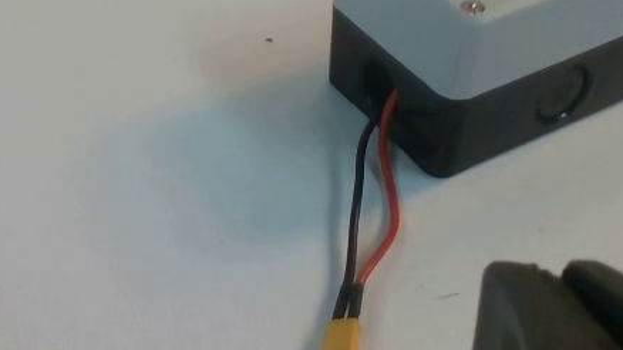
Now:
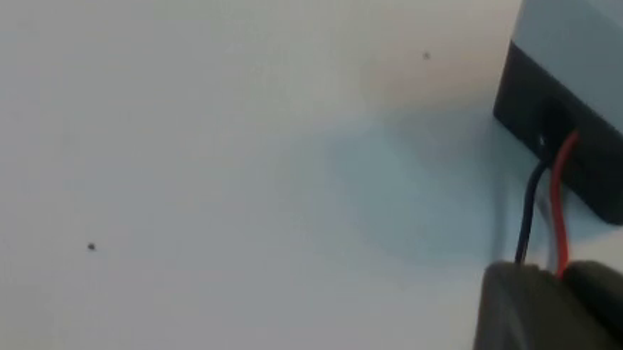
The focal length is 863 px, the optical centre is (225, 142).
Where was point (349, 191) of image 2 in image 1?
[186, 175]
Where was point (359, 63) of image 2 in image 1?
[192, 43]
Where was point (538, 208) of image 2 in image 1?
[369, 170]
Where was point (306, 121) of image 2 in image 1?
[140, 109]
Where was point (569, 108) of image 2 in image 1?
[388, 68]
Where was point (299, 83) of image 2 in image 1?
[132, 70]
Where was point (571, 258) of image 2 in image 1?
[404, 216]
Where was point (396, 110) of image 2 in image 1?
[230, 87]
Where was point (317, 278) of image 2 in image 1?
[156, 270]
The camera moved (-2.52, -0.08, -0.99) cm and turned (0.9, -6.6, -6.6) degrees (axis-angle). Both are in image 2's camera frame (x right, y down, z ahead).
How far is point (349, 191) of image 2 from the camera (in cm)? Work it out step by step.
Match in image 1: (186, 175)
Lens distortion: small
Without the rotation = (186, 175) rotated by (-0.9, 6.6, 6.6) degrees = (281, 190)
Disparity in x = 281 - 349 = -68 px
Pixels from centre = 281 - 225 = 56 px
Depth = (focal length * move right - pixels from centre * move ahead) / disparity = (863 * (-2.52) - 56 * (-0.99)) / (-68) = (-2174.76 - (-55.44)) / (-68) = -2119.32 / (-68) = 31.2 cm
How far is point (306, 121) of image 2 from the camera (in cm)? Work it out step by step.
Match in image 1: (140, 109)
Lens distortion: small
Without the rotation = (140, 109) rotated by (-0.9, 6.6, 6.6) degrees = (243, 119)
Disparity in x = 243 - 306 = -63 px
Pixels from centre = 243 - 225 = 18 px
Depth = (focal length * move right - pixels from centre * move ahead) / disparity = (863 * (-2.52) - 18 * (-0.99)) / (-63) = (-2174.76 - (-17.82)) / (-63) = -2156.94 / (-63) = 34.2 cm
